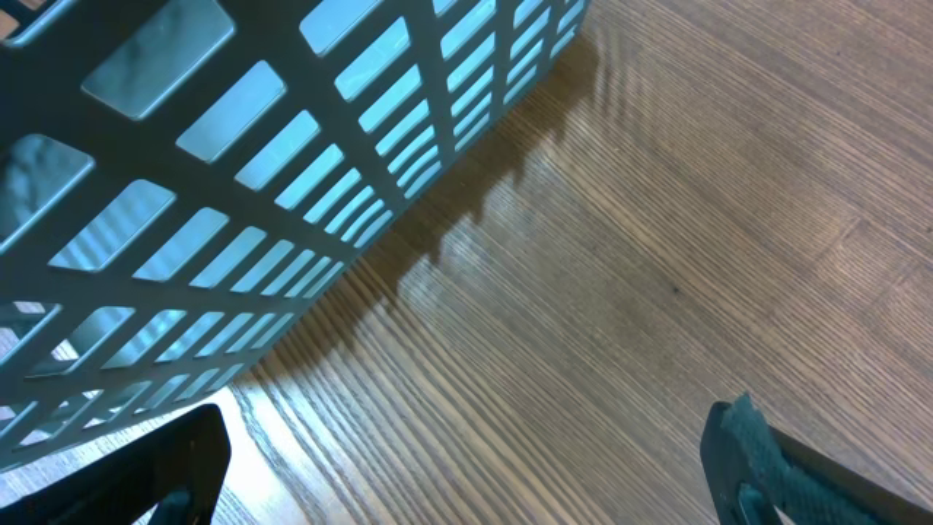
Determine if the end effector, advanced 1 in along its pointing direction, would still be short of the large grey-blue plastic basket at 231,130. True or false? True
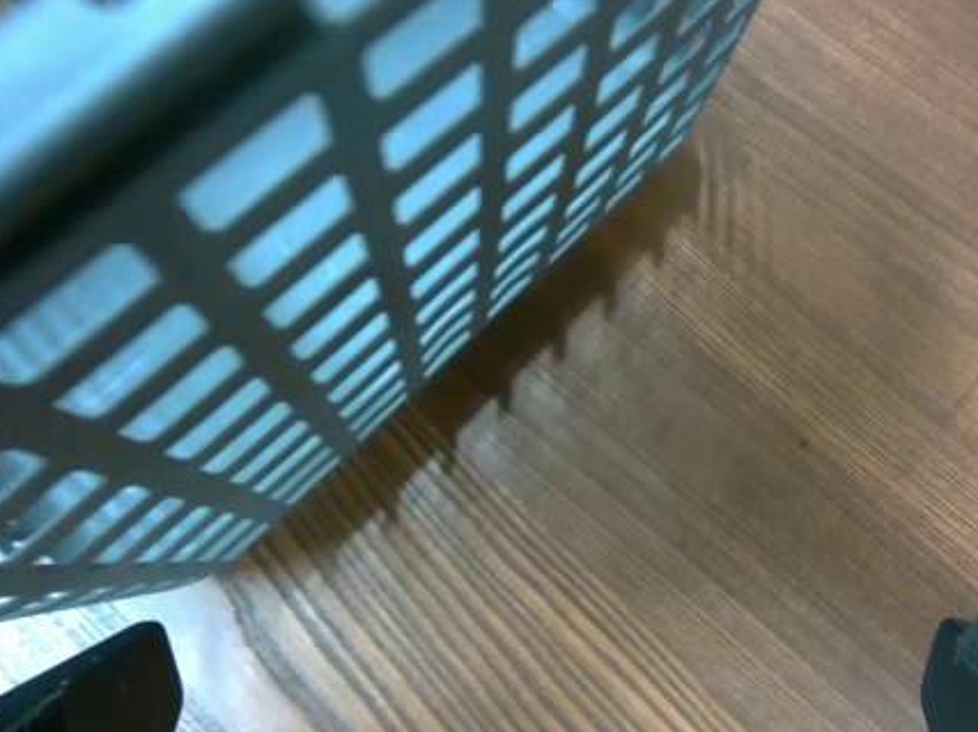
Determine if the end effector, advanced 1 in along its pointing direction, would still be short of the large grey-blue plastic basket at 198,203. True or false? True
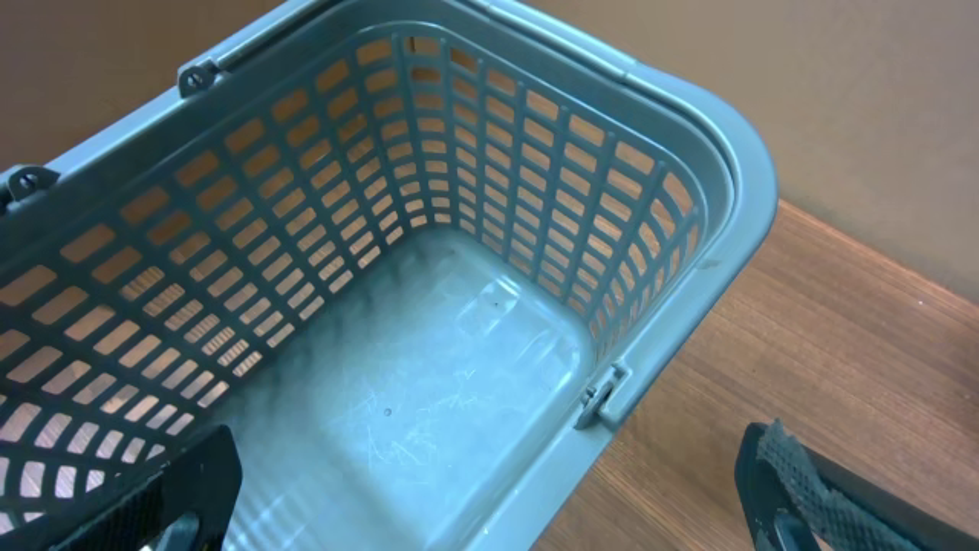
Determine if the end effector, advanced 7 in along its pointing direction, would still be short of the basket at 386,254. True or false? True
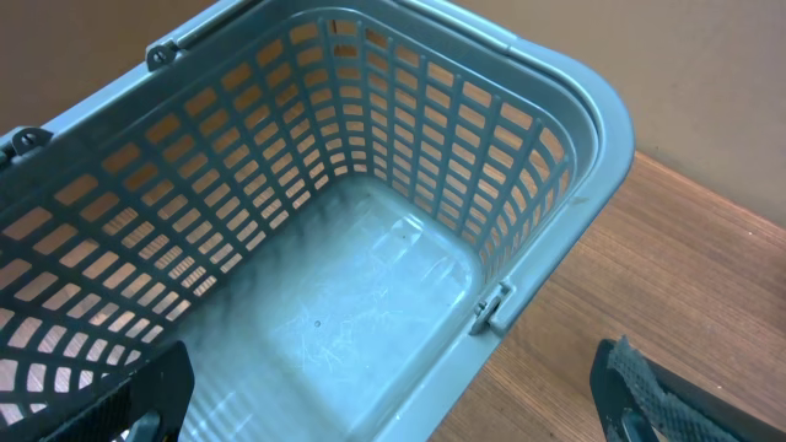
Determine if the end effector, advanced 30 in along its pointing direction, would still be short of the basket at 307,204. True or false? False
